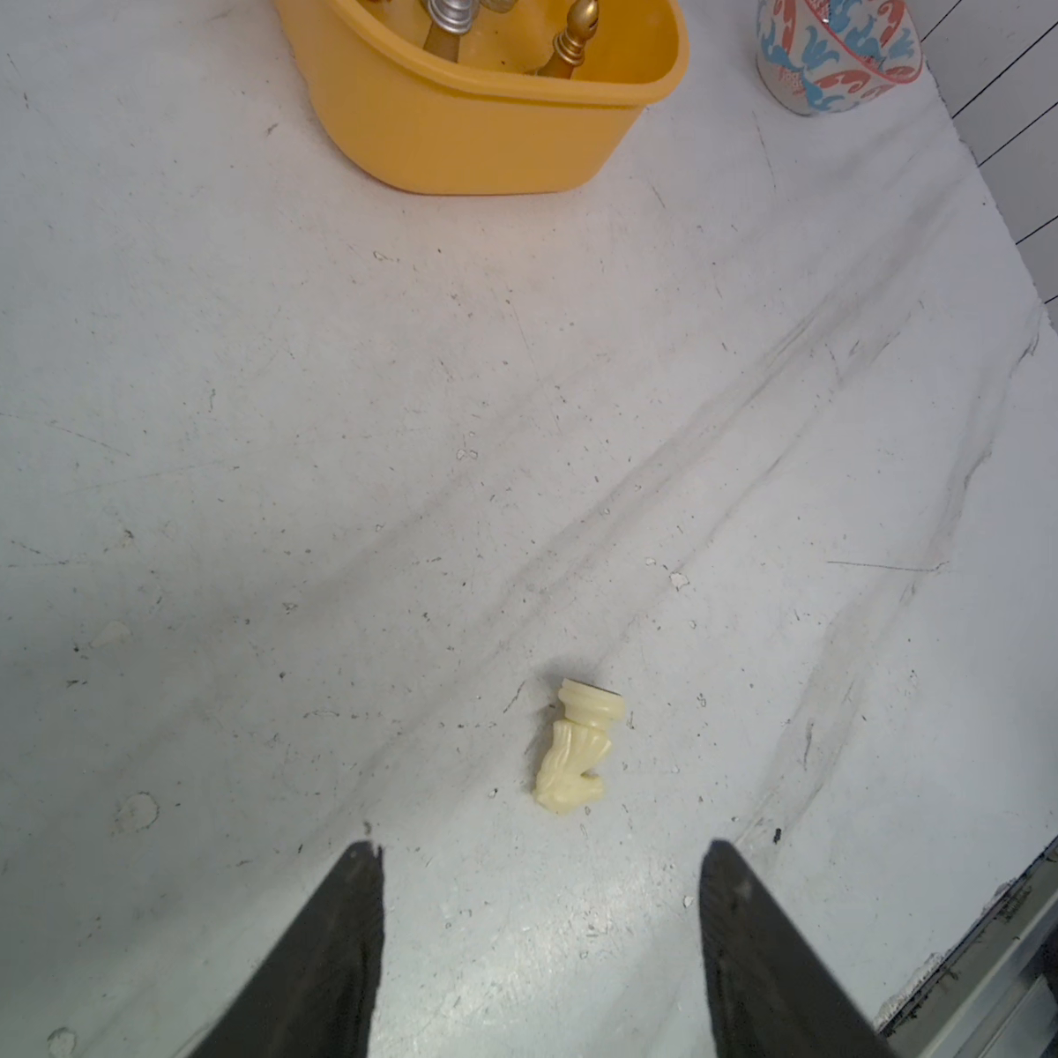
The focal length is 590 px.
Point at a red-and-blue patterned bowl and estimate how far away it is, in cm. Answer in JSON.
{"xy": [835, 55], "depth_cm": 34.8}
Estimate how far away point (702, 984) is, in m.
0.21
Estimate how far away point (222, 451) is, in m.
0.19
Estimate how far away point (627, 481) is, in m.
0.26
